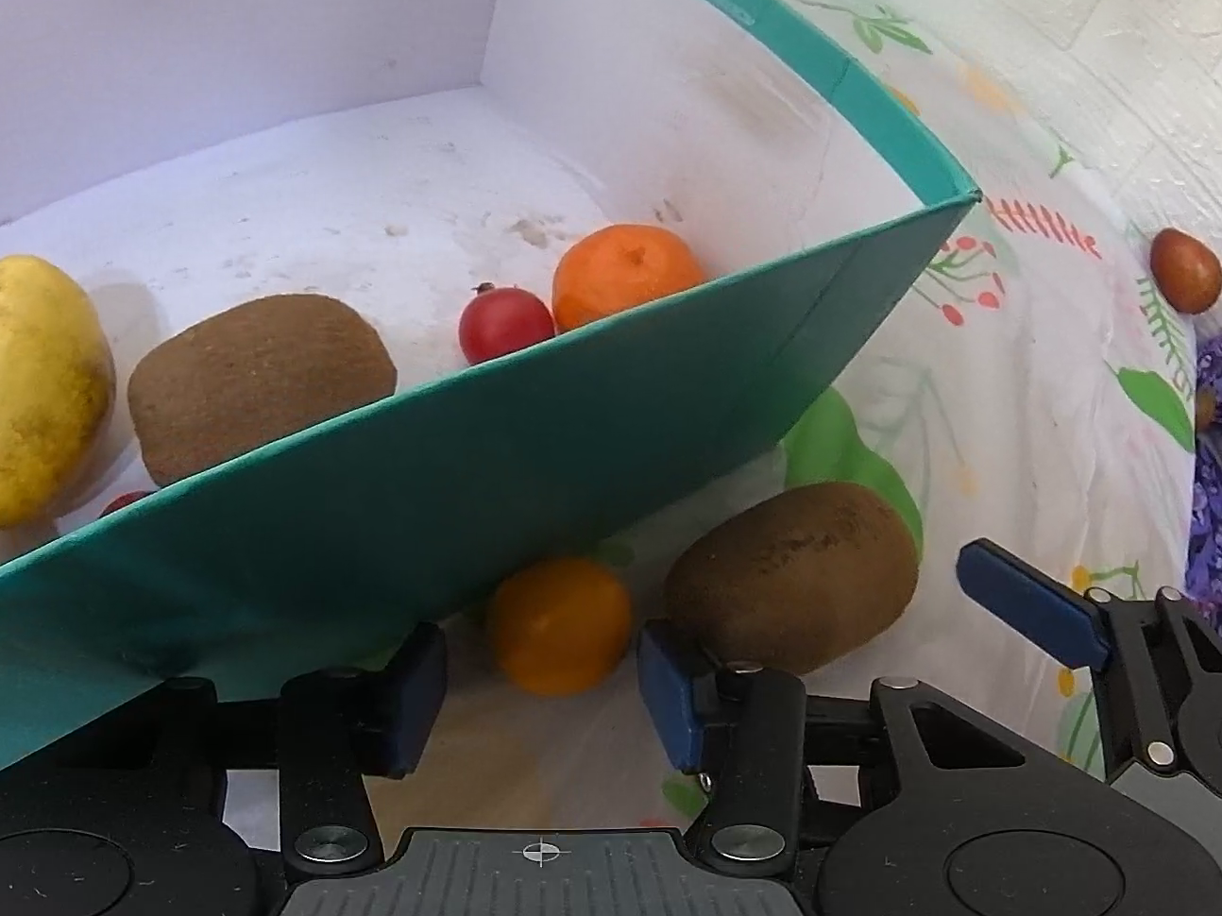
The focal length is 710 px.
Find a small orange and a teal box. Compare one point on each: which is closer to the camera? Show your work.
Small orange: pixel (560, 622), depth ≈ 15.0 cm
Teal box: pixel (444, 506), depth ≈ 10.2 cm
Comparison: 10.2 < 15.0
Answer: teal box
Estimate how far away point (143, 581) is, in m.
0.071
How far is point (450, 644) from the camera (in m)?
0.169
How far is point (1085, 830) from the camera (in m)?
0.050
